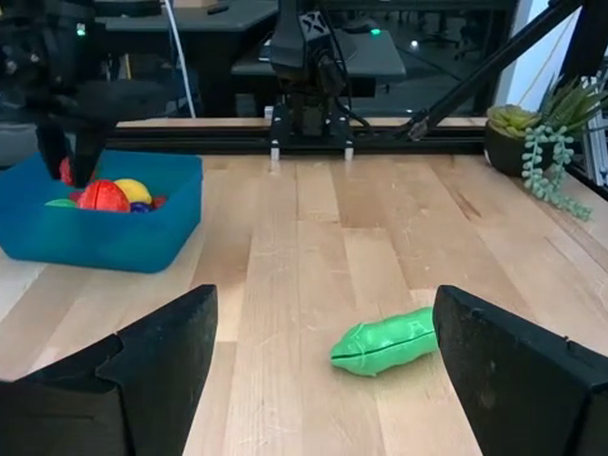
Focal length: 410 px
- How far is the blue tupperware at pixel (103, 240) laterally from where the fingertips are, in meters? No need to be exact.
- 0.17 meters left
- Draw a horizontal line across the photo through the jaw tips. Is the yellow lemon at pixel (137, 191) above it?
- yes
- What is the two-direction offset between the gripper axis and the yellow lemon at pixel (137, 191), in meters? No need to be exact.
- 0.17 meters left and 0.05 meters down
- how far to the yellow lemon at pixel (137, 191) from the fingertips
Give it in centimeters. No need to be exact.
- 36 centimeters
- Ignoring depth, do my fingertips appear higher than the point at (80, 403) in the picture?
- yes
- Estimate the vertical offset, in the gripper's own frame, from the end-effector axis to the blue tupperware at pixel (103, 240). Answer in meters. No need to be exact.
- 0.07 meters down
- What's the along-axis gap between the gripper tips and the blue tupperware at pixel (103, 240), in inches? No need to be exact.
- 9 inches
